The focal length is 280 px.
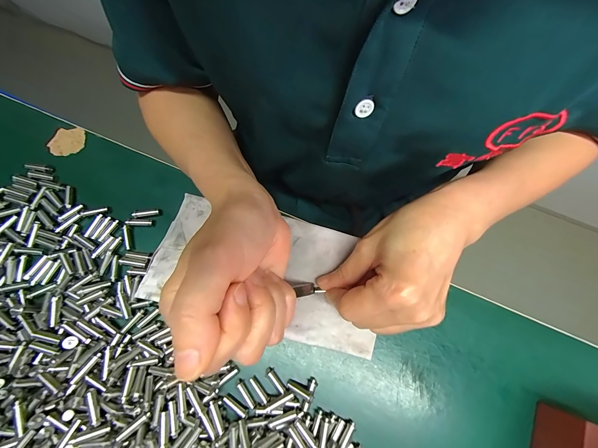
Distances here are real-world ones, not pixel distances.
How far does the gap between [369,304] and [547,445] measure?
0.17 meters

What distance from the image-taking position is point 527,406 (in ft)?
0.68

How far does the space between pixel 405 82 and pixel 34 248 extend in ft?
0.93

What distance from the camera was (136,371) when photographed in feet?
0.61

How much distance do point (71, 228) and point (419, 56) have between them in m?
0.27

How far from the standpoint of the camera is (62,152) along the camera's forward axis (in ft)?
0.80

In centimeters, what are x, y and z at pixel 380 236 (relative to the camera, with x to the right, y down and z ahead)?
(5.5, 0.8, 18.6)

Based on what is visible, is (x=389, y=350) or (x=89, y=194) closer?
(x=389, y=350)

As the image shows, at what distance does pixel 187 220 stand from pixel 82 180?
103 mm

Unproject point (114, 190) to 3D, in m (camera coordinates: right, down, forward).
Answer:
(-0.160, -0.029, 0.238)

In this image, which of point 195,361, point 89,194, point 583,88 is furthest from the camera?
point 89,194

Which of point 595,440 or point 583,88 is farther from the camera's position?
point 595,440

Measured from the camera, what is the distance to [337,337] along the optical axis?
21.1 centimetres

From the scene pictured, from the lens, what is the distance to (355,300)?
0.17 m

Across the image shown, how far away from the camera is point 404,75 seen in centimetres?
13.5

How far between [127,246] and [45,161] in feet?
0.36

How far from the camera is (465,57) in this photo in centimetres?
12.8

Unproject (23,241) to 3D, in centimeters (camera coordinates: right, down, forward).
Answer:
(-21.5, 1.4, 21.5)

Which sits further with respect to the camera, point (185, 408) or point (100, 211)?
point (100, 211)

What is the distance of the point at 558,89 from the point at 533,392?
0.708 feet

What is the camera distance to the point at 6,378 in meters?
0.18

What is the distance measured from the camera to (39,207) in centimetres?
22.5

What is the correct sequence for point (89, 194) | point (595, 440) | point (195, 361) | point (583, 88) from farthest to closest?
1. point (89, 194)
2. point (595, 440)
3. point (583, 88)
4. point (195, 361)
